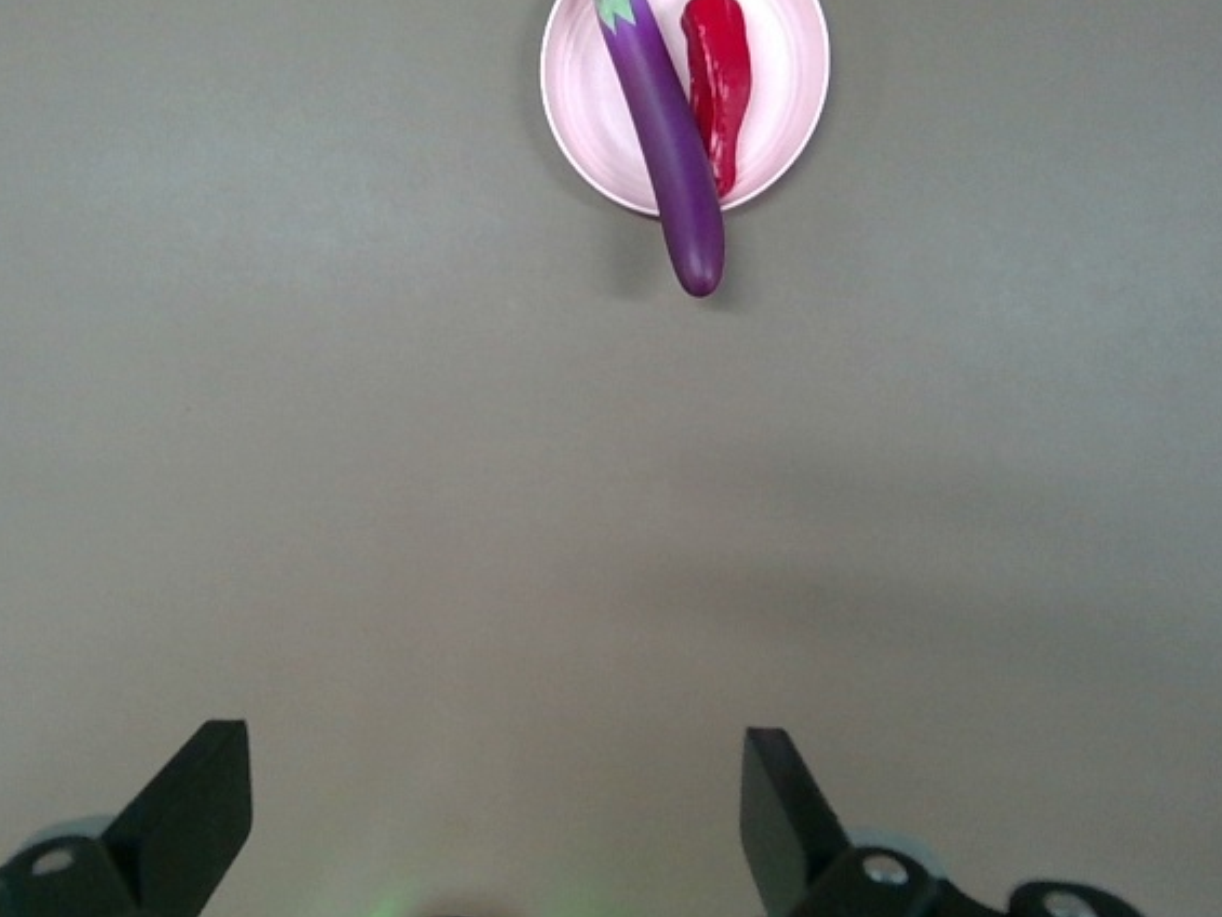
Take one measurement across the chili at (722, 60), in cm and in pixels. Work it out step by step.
True size ≈ 4.0 cm
Edge pixels: (688, 66), (748, 56)
Size in the image = √((748 − 688)² + (66 − 56)²) = 61 px
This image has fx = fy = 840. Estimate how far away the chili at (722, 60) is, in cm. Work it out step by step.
Distance = focal length × true size / size in the image = 840 × 4.0 / 61 = 55.1 cm
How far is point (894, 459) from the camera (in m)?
0.639
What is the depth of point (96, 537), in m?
0.676
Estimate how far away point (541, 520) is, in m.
0.658
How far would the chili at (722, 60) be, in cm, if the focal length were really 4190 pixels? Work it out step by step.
Distance = focal length × true size / size in the image = 4190 × 4.0 / 61 = 274.8 cm
